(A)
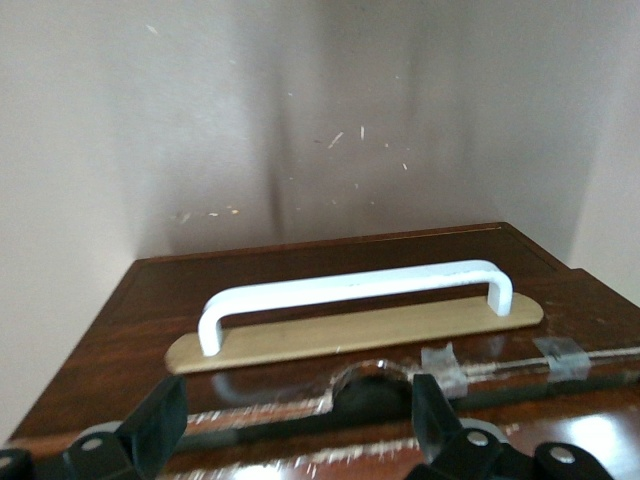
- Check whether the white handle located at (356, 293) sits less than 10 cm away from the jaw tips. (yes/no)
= Yes
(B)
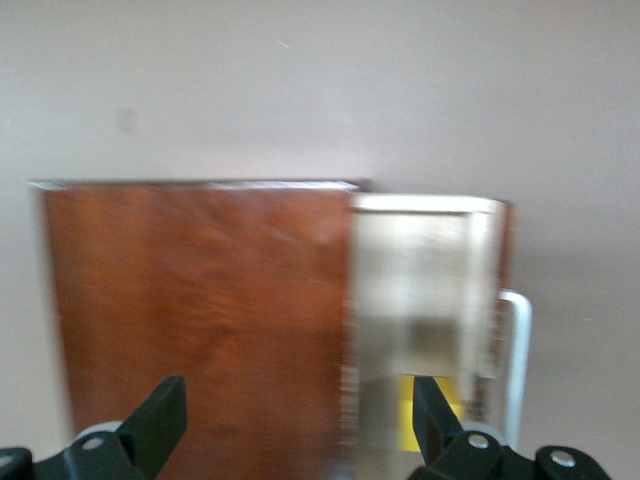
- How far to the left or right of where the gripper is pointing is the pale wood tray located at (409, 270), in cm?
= 9.5 right
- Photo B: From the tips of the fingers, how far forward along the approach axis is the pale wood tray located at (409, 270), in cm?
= 22.2
